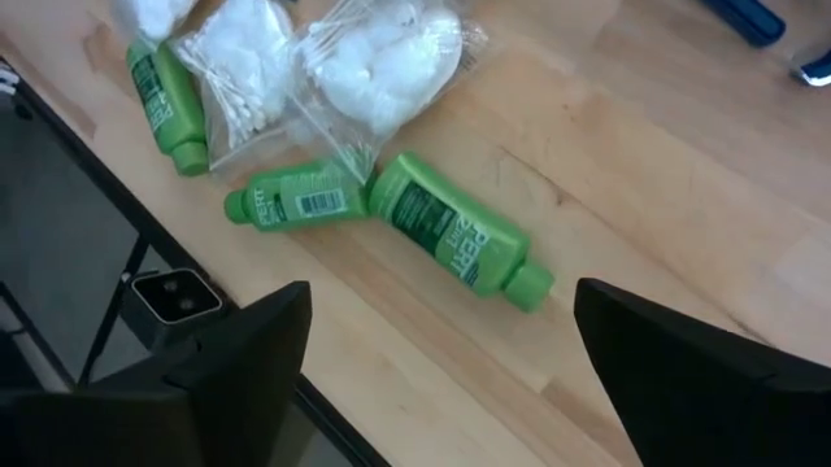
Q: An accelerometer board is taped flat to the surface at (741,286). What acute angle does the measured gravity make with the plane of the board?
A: 90 deg
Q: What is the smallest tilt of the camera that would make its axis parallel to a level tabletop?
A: 66 deg
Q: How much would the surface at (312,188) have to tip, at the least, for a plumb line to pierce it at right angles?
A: 5 deg
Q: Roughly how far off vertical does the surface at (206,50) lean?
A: 84 deg
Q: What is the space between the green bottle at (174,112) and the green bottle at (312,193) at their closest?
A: 35 mm
